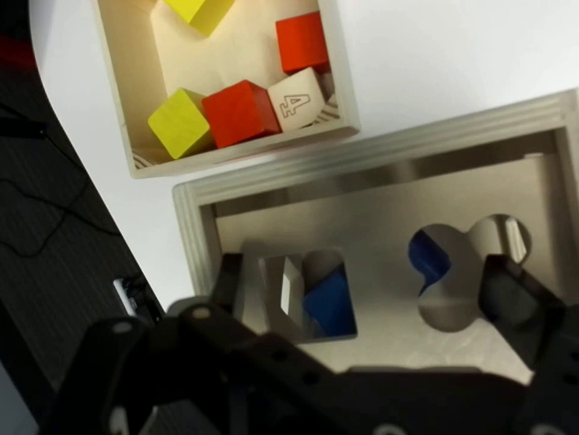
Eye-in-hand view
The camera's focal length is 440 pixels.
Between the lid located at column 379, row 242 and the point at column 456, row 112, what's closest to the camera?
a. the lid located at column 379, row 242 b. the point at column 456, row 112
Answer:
a
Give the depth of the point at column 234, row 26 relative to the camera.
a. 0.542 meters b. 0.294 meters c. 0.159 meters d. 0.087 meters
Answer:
b
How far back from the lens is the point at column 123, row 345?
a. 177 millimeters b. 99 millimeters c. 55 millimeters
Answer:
b
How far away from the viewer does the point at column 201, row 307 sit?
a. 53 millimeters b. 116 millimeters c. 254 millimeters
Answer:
b
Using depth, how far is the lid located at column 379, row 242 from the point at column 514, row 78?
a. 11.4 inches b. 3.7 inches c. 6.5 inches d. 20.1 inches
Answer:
c
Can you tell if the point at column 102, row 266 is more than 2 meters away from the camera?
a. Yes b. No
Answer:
b
